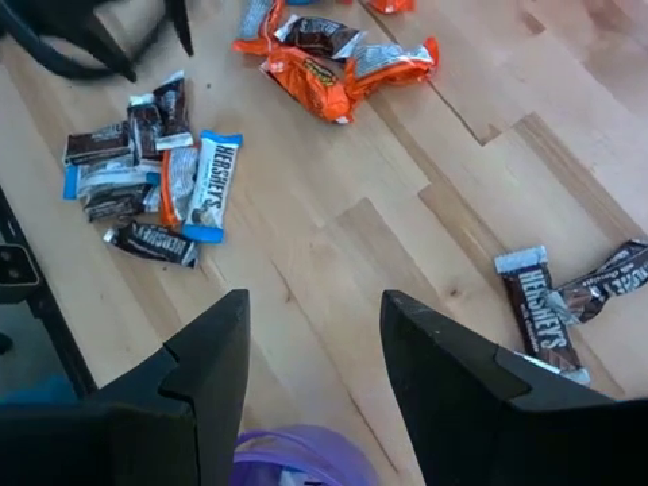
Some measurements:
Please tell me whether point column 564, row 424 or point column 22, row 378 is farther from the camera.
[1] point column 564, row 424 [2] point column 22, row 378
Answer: [2] point column 22, row 378
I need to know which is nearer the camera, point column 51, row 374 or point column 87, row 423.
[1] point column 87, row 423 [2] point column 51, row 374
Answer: [1] point column 87, row 423
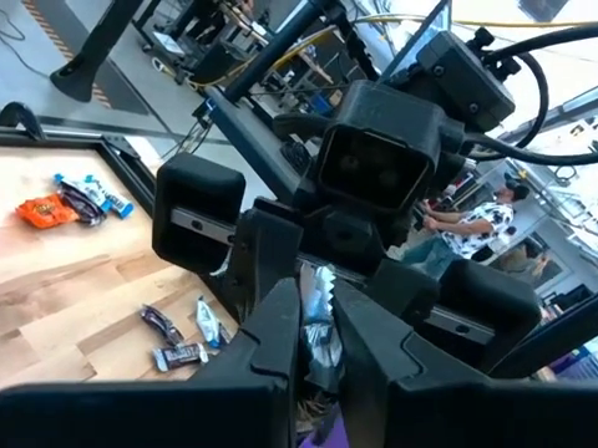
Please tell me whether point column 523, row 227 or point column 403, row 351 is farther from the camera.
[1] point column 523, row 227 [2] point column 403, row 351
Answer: [1] point column 523, row 227
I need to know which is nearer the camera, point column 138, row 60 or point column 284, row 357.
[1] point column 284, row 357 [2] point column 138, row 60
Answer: [1] point column 284, row 357
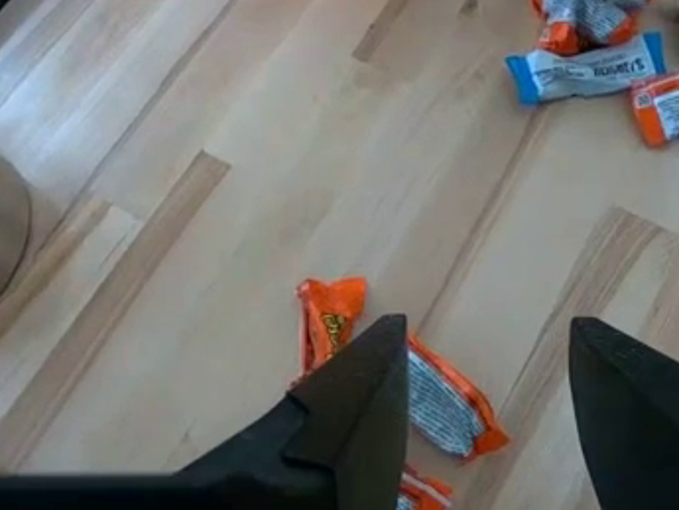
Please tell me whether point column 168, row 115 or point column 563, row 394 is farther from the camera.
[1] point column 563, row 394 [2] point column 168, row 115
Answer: [2] point column 168, row 115
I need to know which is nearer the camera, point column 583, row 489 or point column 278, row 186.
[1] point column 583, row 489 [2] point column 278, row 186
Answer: [1] point column 583, row 489
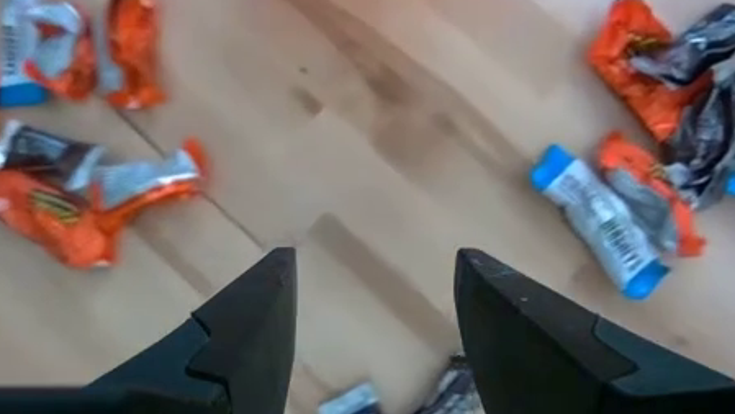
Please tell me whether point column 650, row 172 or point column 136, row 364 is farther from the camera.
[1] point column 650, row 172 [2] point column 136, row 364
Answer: [1] point column 650, row 172
